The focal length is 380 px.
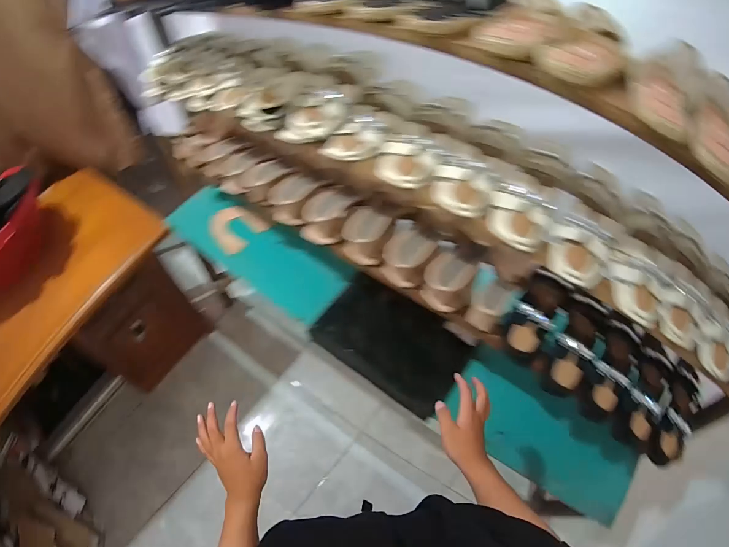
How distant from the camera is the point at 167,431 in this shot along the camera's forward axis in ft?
4.443

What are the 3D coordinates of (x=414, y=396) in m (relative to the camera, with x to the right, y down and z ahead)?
(0.126, 0.294, 0.875)

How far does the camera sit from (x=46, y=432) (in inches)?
42.18

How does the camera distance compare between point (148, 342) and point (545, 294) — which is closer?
point (545, 294)

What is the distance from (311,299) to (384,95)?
20.44 inches

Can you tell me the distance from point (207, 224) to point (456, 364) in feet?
2.759

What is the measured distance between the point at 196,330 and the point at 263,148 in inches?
37.60

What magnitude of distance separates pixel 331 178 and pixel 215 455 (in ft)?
1.875

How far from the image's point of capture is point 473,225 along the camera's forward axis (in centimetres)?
70.6

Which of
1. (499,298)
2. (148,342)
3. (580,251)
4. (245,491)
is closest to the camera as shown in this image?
(245,491)

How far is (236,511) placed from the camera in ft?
1.350

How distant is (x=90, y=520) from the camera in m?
0.994

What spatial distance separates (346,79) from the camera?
2.055ft

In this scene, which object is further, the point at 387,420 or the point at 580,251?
the point at 387,420

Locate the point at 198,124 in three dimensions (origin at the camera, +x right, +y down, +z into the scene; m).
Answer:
(-0.451, -0.423, 0.926)

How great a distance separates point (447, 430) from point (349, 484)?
36.17 inches

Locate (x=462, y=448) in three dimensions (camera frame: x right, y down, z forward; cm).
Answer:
(14.5, 24.0, 47.6)

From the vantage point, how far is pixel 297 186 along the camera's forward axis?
78.3 cm

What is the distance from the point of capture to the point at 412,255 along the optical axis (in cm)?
66.7

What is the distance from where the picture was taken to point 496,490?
456 millimetres

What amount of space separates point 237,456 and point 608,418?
637 mm

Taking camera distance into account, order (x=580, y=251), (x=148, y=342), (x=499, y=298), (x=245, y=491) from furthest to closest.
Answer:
(x=148, y=342) → (x=499, y=298) → (x=580, y=251) → (x=245, y=491)
